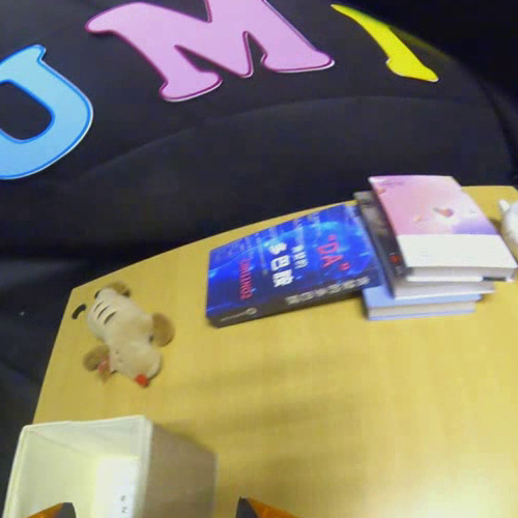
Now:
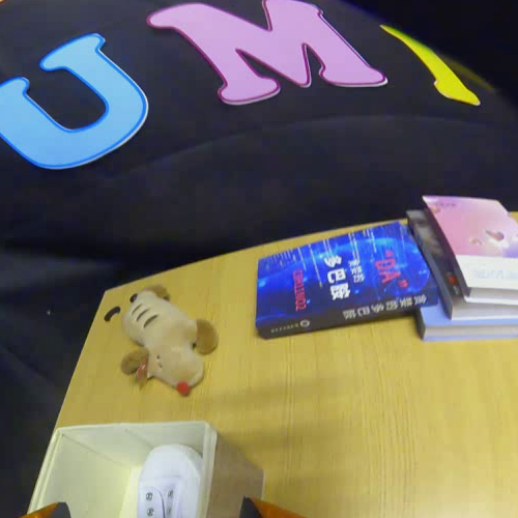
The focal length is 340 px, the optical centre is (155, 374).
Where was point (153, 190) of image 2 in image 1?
[106, 190]
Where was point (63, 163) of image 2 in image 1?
[17, 173]
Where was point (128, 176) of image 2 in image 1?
[81, 179]
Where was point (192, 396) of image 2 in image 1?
[150, 387]
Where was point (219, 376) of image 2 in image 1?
[175, 367]
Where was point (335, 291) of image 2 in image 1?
[278, 278]
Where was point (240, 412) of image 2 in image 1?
[195, 401]
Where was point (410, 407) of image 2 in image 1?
[357, 388]
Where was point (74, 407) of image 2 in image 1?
[47, 404]
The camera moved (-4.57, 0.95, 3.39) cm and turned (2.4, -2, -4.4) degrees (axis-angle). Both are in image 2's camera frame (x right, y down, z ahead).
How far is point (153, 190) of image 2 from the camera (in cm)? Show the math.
In image 1: (106, 190)
Lens distortion: too large to triangulate
Depth ≈ 60.7 cm
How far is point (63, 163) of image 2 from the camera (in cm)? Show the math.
In image 1: (17, 173)
Lens distortion: too large to triangulate
Depth ≈ 55.2 cm
